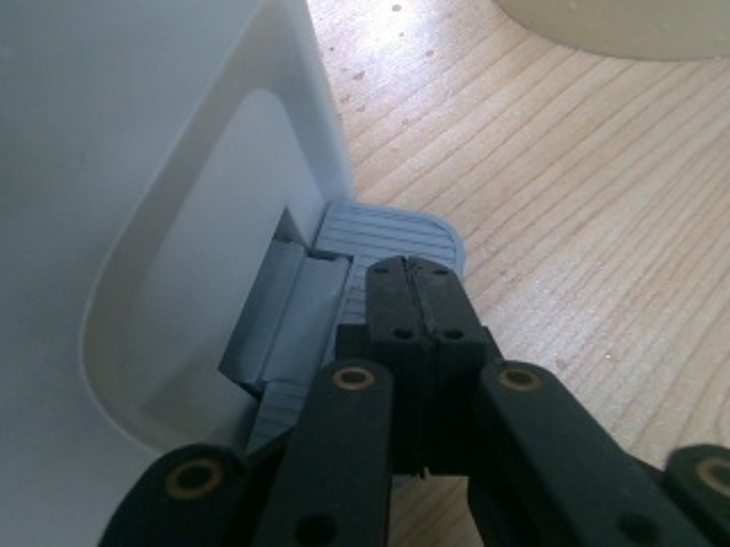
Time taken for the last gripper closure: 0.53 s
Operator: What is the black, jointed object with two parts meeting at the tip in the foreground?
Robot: A robotic gripper
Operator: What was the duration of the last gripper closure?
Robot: The last gripper closure took 0.53 s.
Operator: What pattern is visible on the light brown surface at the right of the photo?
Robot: Wood grain lines
Operator: Out of the grey pedal at (386, 240) and pixel (384, 151), which one is the farther away?
Robot: Pixel (384, 151).
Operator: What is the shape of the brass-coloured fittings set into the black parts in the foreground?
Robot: The brass-coloured fittings are ring-shaped.
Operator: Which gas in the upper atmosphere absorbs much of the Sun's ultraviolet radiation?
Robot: Ozone absorbs much of the Sun's ultraviolet radiation.
